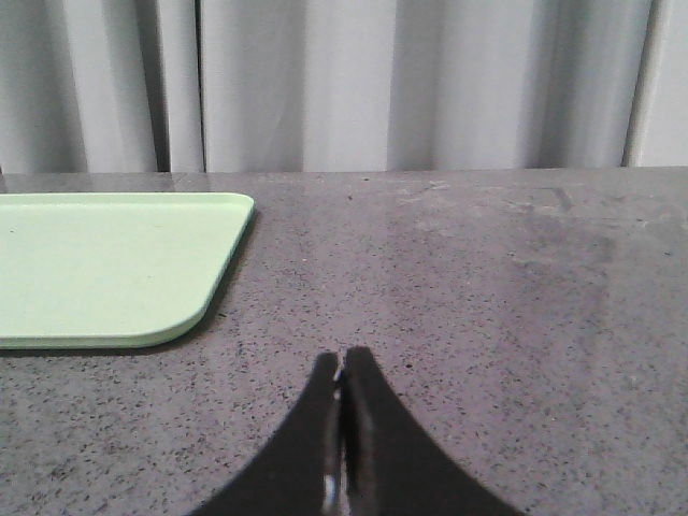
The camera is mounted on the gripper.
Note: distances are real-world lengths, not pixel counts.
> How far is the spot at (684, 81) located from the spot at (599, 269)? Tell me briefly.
Straight-line distance, the spot at (684, 81) to the spot at (599, 269): 370mm.
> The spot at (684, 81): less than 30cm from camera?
Nope.
